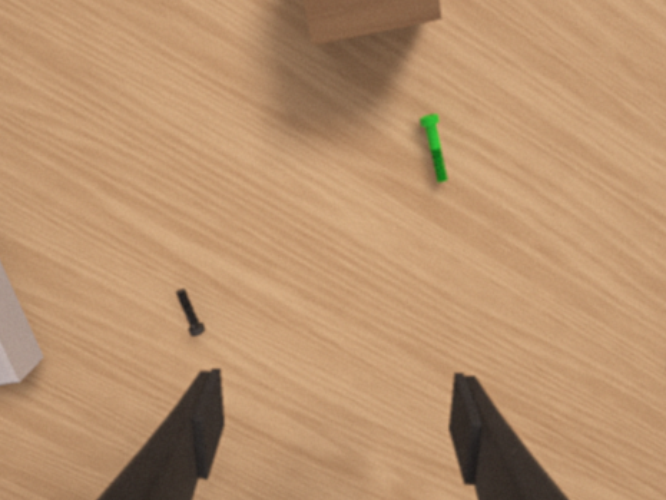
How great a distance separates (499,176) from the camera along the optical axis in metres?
0.182

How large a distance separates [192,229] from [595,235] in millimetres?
140

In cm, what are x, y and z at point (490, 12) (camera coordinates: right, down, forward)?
(4.7, -7.1, 16.4)

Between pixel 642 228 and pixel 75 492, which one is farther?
pixel 75 492

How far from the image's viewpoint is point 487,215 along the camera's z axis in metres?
0.187

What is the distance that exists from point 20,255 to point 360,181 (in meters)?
0.127

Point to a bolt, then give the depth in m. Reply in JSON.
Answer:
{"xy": [434, 145], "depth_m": 0.174}

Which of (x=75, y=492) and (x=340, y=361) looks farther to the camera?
(x=75, y=492)

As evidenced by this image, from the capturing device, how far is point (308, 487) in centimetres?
23.3

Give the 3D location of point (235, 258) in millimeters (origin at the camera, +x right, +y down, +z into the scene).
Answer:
(-35, 3, 196)

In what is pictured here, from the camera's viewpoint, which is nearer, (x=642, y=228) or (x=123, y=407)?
(x=642, y=228)

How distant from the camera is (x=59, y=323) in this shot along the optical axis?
20.8 cm

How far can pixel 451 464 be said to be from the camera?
0.226 m

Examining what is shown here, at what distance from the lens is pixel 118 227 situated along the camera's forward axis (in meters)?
0.193

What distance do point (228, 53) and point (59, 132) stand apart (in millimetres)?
64

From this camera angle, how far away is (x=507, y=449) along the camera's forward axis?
0.096 metres

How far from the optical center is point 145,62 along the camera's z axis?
0.172m

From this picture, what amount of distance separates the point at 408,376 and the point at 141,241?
0.369 feet
